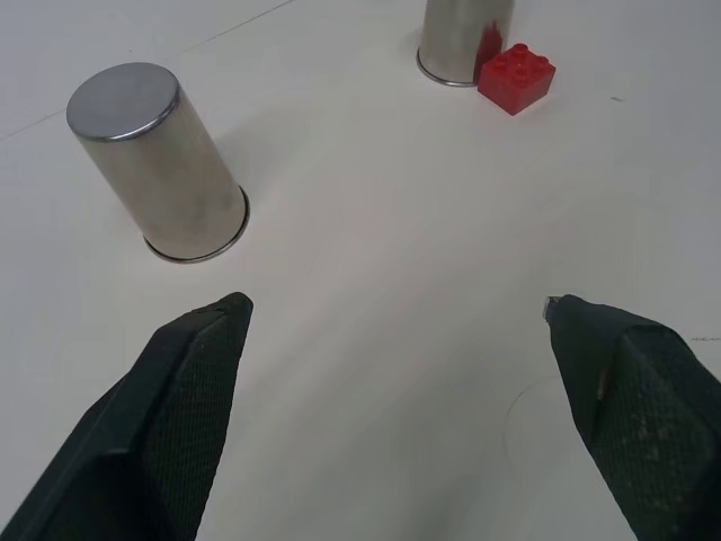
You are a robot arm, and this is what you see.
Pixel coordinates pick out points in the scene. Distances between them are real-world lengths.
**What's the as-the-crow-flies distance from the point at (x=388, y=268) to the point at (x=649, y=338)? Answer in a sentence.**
The point at (x=388, y=268) and the point at (x=649, y=338) are 152 mm apart.

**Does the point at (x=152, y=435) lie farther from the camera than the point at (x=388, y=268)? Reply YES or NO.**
NO.

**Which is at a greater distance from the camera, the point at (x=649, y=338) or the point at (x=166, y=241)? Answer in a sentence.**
Of the point at (x=649, y=338) and the point at (x=166, y=241), the one farther from the camera is the point at (x=166, y=241).

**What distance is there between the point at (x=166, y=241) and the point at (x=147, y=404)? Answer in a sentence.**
The 3D distance between the point at (x=166, y=241) and the point at (x=147, y=404) comes to 176 mm.

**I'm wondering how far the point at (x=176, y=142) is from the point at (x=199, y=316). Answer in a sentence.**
Measured point to point, the point at (x=199, y=316) and the point at (x=176, y=142) are 127 mm apart.

